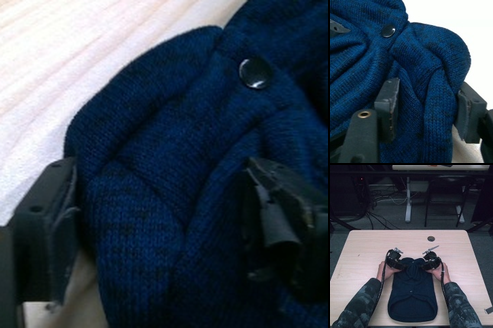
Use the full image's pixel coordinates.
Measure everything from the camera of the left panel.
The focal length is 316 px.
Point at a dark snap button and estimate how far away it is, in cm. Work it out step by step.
Position in the image: (253, 71)
Edges: (243, 61), (266, 85)
Apparent span = √((266 - 243)² + (85 - 61)²) = 33 px
True span ≈ 1.1 cm
Depth = focal length · true span / apparent span = 316 · 1.1 / 33 = 10.5 cm
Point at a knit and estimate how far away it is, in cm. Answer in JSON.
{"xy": [178, 171], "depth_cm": 9.1}
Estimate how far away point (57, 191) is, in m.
0.08
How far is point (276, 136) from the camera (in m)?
0.10
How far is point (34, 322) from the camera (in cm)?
9.7
